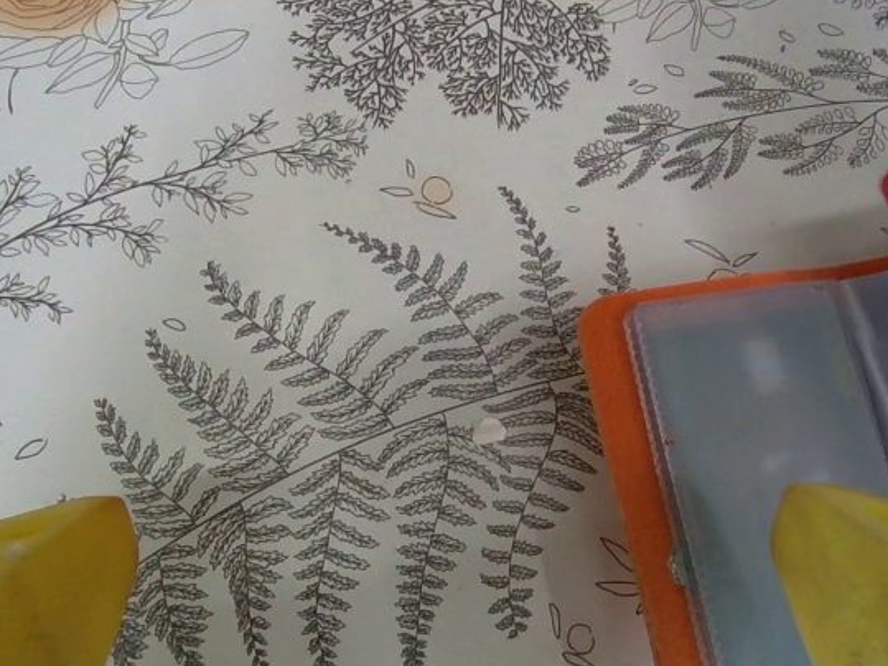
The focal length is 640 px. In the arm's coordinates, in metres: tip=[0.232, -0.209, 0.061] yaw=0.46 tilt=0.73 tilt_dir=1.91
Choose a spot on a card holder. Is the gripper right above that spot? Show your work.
Card holder: pixel (765, 419)
Where the gripper would land: (429, 504)
Gap right in the picture: about 0.067 m
Gap up in the picture: about 0.016 m
Picture right, in the arm's axes = (cos(yaw), sin(yaw)) = (cos(0.46), sin(0.46)) = (0.896, 0.444)
Picture up, in the arm's axes = (-sin(yaw), cos(yaw)) = (-0.444, 0.896)
Move = gap right * picture right + gap up * picture up = 0.067 * (0.896, 0.444) + 0.016 * (-0.444, 0.896) = (0.053, 0.044) m
New position = tip + move = (0.232, -0.209) + (0.053, 0.044) = (0.285, -0.165) m
Length of the move = sqrt(0.053^2 + 0.044^2) = 0.069 m
Lined up (within 0.02 m)? 0.069 >= 0.02, so no
